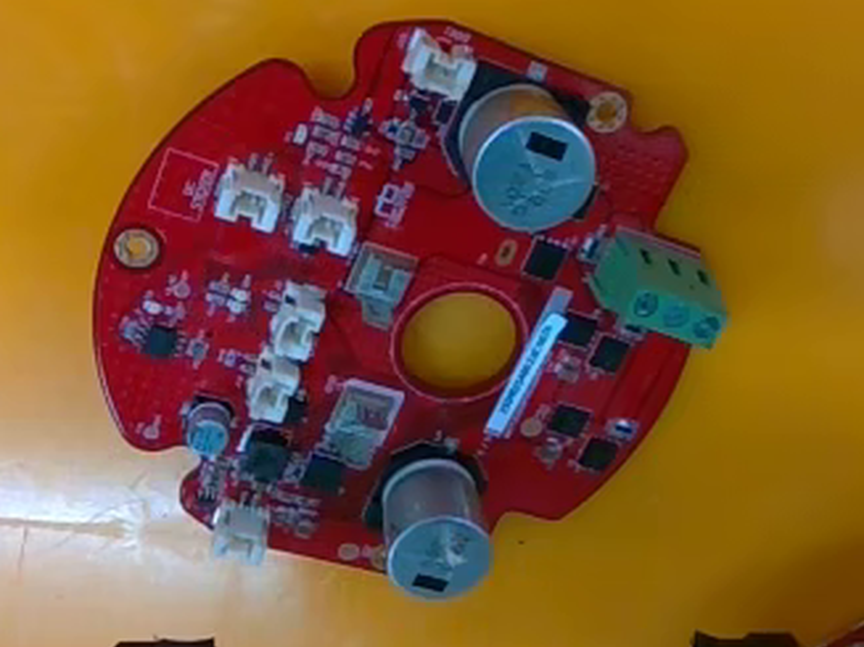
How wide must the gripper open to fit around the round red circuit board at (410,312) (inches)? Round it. 4 in
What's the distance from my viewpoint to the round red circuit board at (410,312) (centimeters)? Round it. 16 cm
